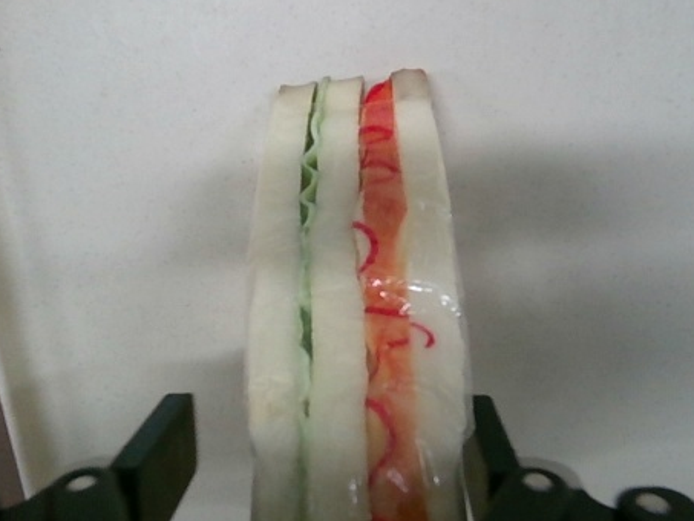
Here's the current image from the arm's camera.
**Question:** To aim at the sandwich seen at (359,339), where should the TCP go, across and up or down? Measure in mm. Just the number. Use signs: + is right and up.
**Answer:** [8, 34]

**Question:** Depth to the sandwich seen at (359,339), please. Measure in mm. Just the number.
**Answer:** 126

